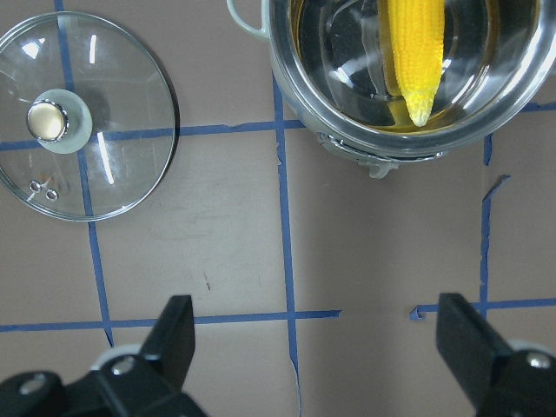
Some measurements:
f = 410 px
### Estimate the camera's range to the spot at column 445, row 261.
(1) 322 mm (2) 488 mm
2

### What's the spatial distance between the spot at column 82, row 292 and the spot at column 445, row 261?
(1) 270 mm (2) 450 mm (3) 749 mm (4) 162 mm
2

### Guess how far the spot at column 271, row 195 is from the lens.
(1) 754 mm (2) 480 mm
2

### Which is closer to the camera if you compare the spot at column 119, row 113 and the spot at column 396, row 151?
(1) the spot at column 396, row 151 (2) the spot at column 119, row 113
1

